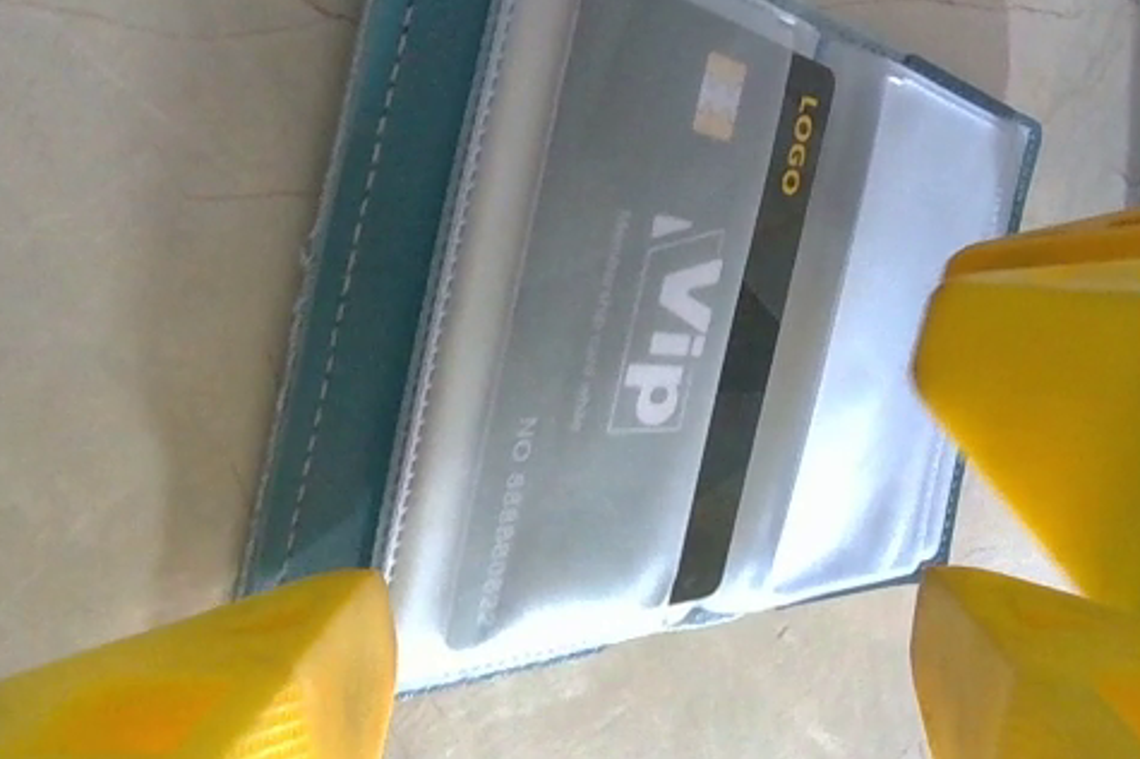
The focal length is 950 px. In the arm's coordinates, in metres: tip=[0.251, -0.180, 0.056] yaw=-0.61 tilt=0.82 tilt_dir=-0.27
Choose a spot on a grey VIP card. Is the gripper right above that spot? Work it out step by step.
Grey VIP card: at (666, 126)
Going straight down, the gripper lands at: (475, 521)
Error right in the picture ≈ 0.030 m
Error up in the picture ≈ 0.046 m
Picture right, in the arm's axes = (cos(yaw), sin(yaw)) = (cos(-0.61), sin(-0.61)) = (0.820, -0.573)
Picture up, in the arm's axes = (-sin(yaw), cos(yaw)) = (0.573, 0.820)
Move = error right · picture right + error up · picture up = 0.030 · (0.820, -0.573) + 0.046 · (0.573, 0.820) = (0.051, 0.021) m
New position = tip + move = (0.251, -0.180) + (0.051, 0.021) = (0.302, -0.159) m
Distance to move = √(0.051² + 0.021²) = 0.055 m
Lined up (within 0.02 m)? 0.055 ≥ 0.02, so no
